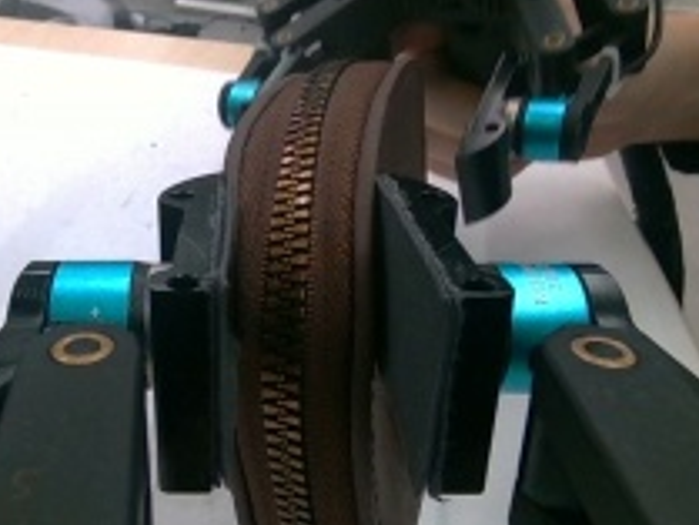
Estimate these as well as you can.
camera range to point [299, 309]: 96 mm
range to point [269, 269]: 96 mm
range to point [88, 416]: 61 mm
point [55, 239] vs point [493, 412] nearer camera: point [493, 412]
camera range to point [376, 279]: 101 mm
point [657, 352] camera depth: 78 mm
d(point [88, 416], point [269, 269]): 39 mm
